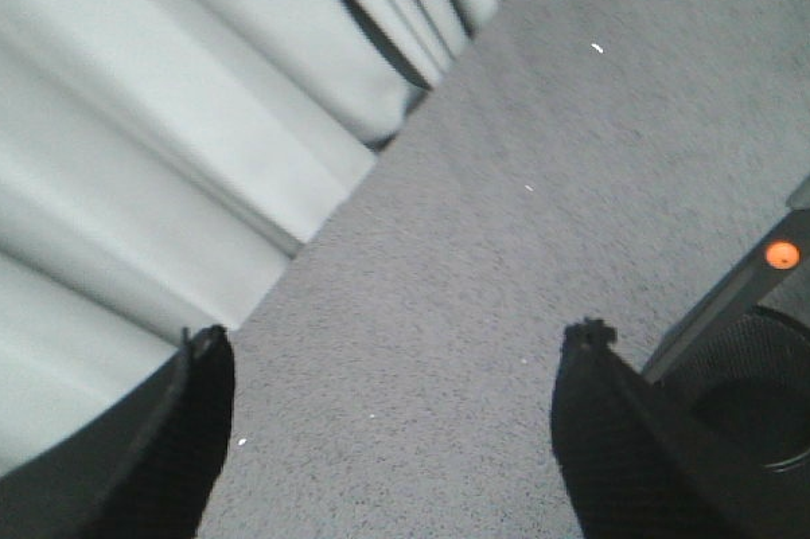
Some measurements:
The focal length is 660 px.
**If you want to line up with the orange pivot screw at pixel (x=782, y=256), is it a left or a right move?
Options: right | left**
right

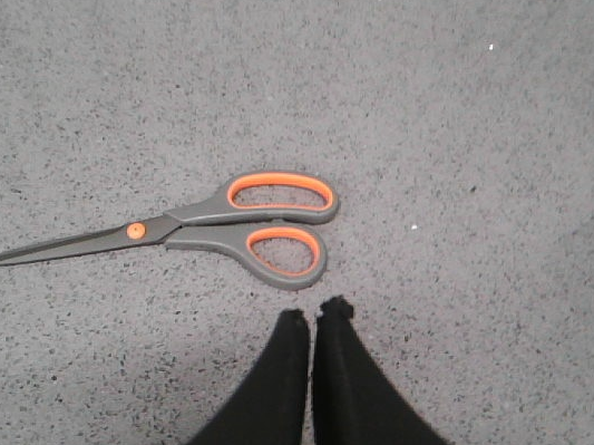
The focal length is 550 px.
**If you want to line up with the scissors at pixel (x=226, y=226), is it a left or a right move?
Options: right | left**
left

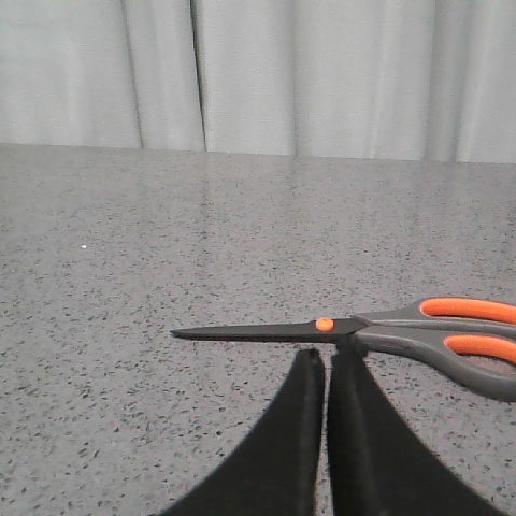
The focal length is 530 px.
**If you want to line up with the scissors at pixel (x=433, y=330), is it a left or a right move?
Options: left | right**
right

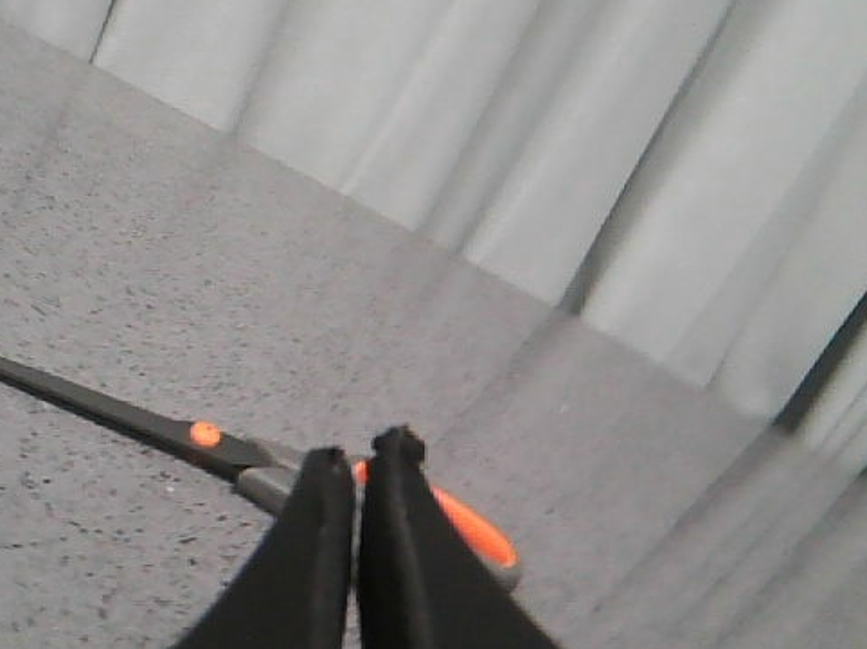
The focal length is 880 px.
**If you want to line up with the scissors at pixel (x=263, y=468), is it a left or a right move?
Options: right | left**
left

